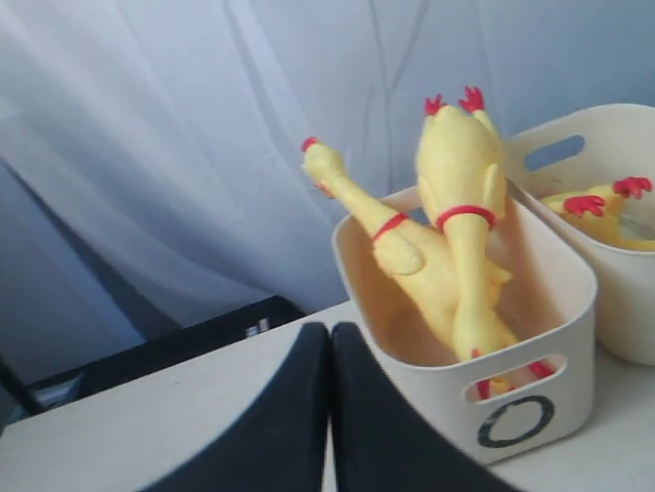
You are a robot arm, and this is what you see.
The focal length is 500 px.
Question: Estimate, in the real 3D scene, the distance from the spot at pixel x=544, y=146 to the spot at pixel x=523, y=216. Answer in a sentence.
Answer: A string stretched from the spot at pixel x=544, y=146 to the spot at pixel x=523, y=216 would measure 21 cm.

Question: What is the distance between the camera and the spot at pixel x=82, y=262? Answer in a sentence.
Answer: Looking through the camera, the spot at pixel x=82, y=262 is about 93 cm away.

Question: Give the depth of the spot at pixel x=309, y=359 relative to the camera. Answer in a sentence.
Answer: Relative to the camera, the spot at pixel x=309, y=359 sits at a depth of 10 cm.

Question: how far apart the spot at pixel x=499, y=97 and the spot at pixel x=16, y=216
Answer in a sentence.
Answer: Taking depth into account, the spot at pixel x=499, y=97 and the spot at pixel x=16, y=216 are 82 cm apart.

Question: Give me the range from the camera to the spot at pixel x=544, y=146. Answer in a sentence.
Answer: In this image, the depth of the spot at pixel x=544, y=146 is roughly 64 cm.

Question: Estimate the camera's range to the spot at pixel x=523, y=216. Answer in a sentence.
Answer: The camera is separated from the spot at pixel x=523, y=216 by 48 cm.

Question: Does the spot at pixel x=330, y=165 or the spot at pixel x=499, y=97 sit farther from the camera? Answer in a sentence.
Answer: Seen from the camera, of the spot at pixel x=330, y=165 and the spot at pixel x=499, y=97 the further one is the spot at pixel x=499, y=97.

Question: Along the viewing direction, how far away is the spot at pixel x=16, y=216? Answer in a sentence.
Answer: The camera is separated from the spot at pixel x=16, y=216 by 89 cm.

